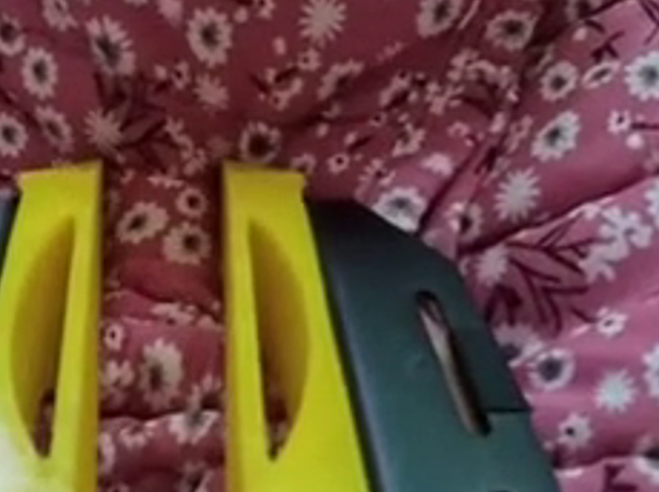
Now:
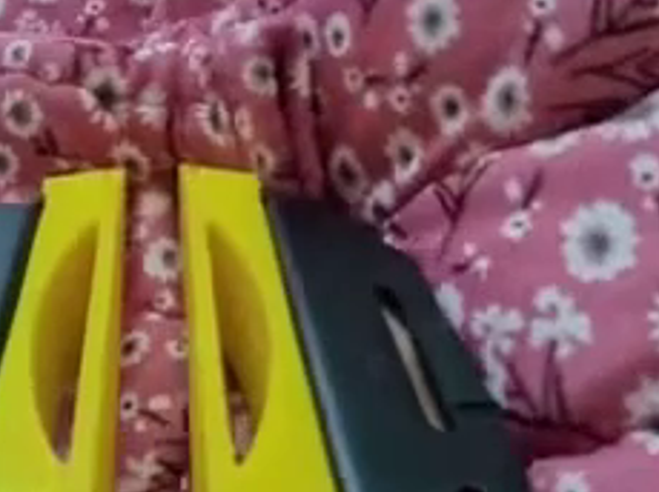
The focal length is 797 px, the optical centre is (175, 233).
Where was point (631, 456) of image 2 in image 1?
out of view
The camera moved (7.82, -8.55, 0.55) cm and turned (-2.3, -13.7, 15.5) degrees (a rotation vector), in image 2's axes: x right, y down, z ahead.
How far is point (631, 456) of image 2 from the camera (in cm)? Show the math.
Same point in image 1: out of view, so can't triangulate
Depth by eye ≈ 8.8 cm
